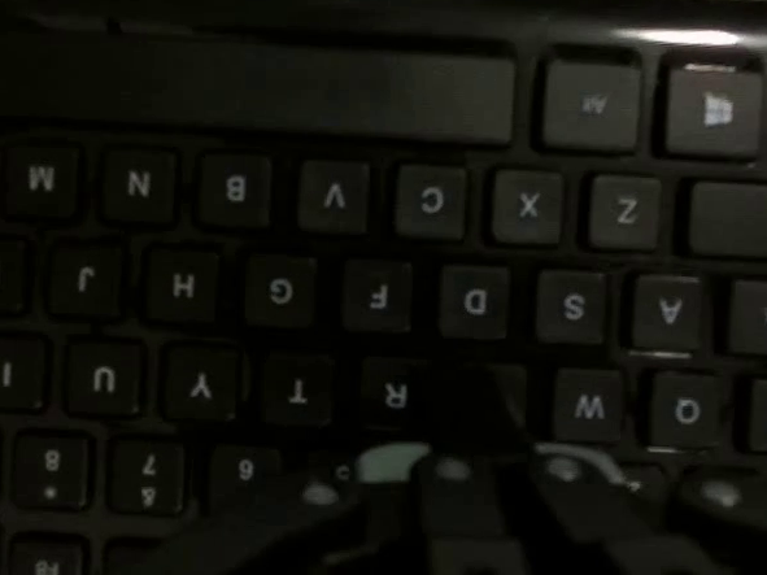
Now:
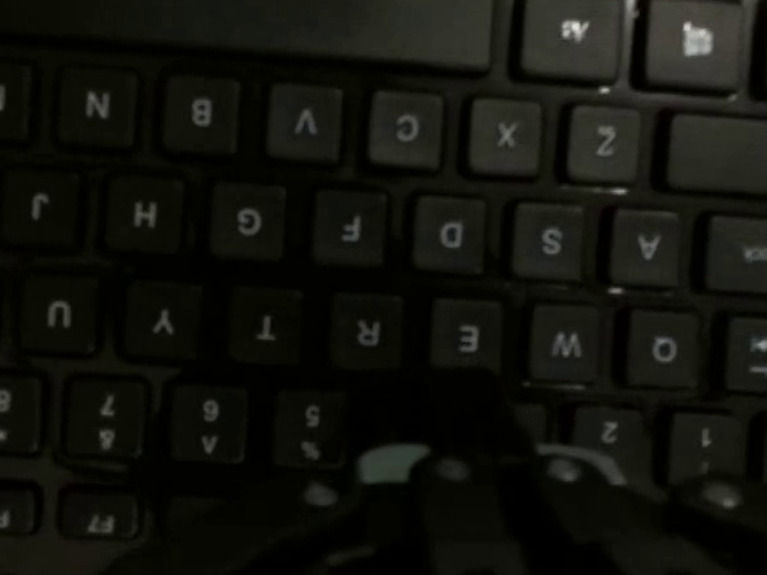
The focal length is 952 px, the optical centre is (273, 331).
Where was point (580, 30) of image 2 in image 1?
[601, 103]
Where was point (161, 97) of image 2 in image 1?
[198, 175]
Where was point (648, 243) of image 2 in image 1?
[670, 307]
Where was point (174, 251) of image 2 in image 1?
[211, 319]
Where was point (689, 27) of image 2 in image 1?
[710, 98]
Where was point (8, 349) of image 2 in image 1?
[57, 412]
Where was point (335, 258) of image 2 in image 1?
[364, 325]
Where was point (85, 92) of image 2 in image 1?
[127, 172]
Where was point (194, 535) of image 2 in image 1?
on the gripper
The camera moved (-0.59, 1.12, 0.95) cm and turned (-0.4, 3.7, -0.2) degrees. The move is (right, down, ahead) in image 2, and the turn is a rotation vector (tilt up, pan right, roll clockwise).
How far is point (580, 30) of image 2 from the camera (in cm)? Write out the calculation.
Same point in image 1: (601, 103)
Lens distortion: small
Corrected for the turn = (601, 103) rotated by (0.4, -3.7, 0.2) degrees = (535, 102)
Disparity in y = 102 - 30 = 72 px
Pixels from centre = 102 - 331 = -229 px
Depth = (focal length * move down - pixels from centre * move ahead) / disparity = (952 * 1.12 - (-229) * 0.95) / 72 = (1066.24 - (-217.55)) / 72 = 1283.79 / 72 = 17.8 cm
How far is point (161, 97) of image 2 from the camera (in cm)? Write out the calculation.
Same point in image 1: (198, 175)
Lens distortion: small
Corrected for the turn = (198, 175) rotated by (0.4, -3.7, 0.2) degrees = (136, 167)
Disparity in y = 167 - 97 = 70 px
Pixels from centre = 167 - 331 = -164 px
Depth = (focal length * move down - pixels from centre * move ahead) / disparity = (952 * 1.12 - (-164) * 0.95) / 70 = (1066.24 - (-155.8)) / 70 = 1222.04 / 70 = 17.5 cm
